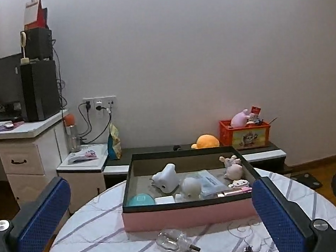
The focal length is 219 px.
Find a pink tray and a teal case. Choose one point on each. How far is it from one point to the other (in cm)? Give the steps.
Pink tray: at (189, 215), depth: about 35.0 cm
Teal case: at (141, 200), depth: about 40.0 cm
Offset across the image: about 8.7 cm
Depth offset = 40.0 - 35.0 = 5.0 cm
Total distance = sqrt(offset across the image^2 + depth offset^2) = sqrt(8.7^2 + 5.0^2) = 10.0 cm
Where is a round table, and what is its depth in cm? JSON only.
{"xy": [100, 222], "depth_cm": 37.5}
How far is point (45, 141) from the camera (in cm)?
110.7
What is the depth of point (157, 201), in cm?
40.9
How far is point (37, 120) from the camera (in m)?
1.173
